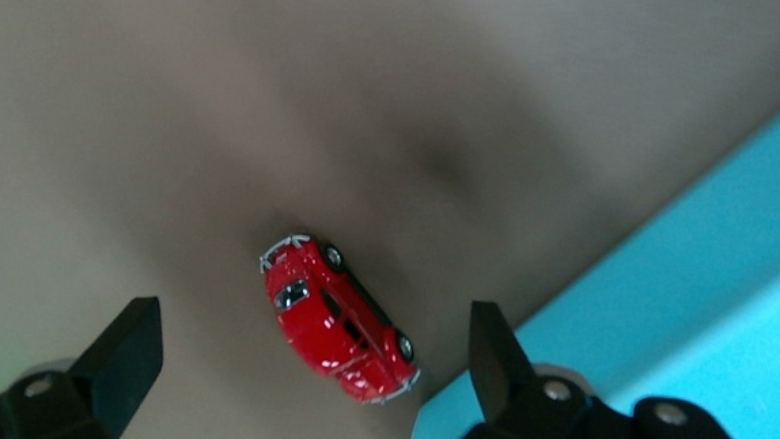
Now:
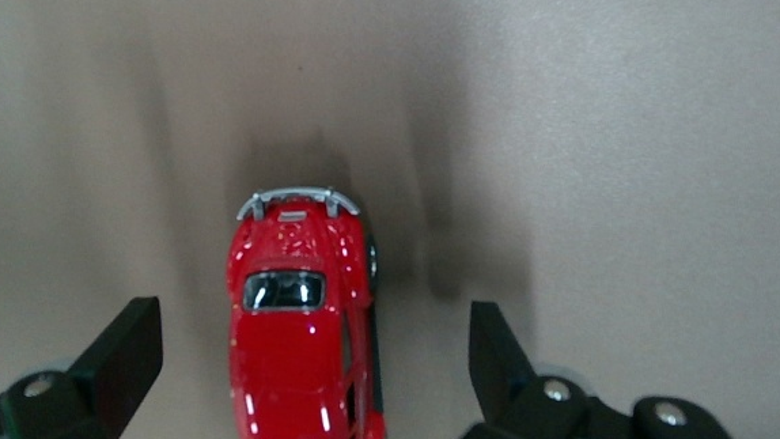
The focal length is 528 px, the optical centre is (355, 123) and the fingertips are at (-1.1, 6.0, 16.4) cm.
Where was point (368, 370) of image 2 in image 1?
[358, 305]
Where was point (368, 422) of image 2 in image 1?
[379, 332]
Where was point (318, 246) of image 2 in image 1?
[297, 266]
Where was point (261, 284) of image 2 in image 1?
[285, 296]
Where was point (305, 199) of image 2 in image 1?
[283, 246]
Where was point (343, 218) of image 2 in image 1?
[303, 245]
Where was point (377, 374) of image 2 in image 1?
[371, 301]
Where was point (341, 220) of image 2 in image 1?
[303, 247]
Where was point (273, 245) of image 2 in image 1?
[276, 276]
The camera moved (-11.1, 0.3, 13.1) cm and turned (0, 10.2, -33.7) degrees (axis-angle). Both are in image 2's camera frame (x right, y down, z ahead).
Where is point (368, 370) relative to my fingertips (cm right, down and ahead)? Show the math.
In image 1: (358, 305)
Lens distortion: small
Corrected for the turn = (358, 305) rotated by (0, -10.2, 33.7) degrees = (163, 254)
Shift in x = 163 - 368 = -205 px
Pixels from centre = 163 - 355 = -192 px
Depth = (focal length × move right - pixels from centre × move ahead) / shift = (528 × (-11.1) - (-192) × 13.1) / (-205) = (-5860.8 - (-2515.2)) / (-205) = -3345.6 / (-205) = 16.3 cm
Right of the camera = (x - centre x) × depth / focal length = (368 - 355) × 16.3 / 528 = 0.4 cm
Down from the camera = (y - centre y) × depth / focal length = (370 - 123) × 16.3 / 528 = 7.6 cm
Offset = (right, down, depth) - fingertips = (0.4, 7.6, 16.3) - (-1.1, 6.0, 16.4) = (1.5, 1.6, -0.1) cm
Would closing now pinch that exact spot? maybe
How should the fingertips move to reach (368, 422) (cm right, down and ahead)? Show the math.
In image 1: (379, 332)
Lens distortion: small
Corrected for the turn = (379, 332) rotated by (0, -10.2, 33.7) degrees = (166, 288)
Shift in x = 166 - 368 = -202 px
Pixels from centre = 166 - 355 = -189 px
Depth = (focal length × move right - pixels from centre × move ahead) / shift = (528 × (-11.1) - (-189) × 13.1) / (-202) = (-5860.8 - (-2475.9)) / (-202) = -3384.9 / (-202) = 16.8 cm
Right of the camera = (x - centre x) × depth / focal length = (368 - 355) × 16.8 / 528 = 0.4 cm
Down from the camera = (y - centre y) × depth / focal length = (422 - 123) × 16.8 / 528 = 9.5 cm
Offset = (right, down, depth) - fingertips = (0.4, 9.5, 16.8) - (-1.1, 6.0, 16.4) = (1.5, 3.5, 0.4) cm
Would closing now pinch that exact spot? no
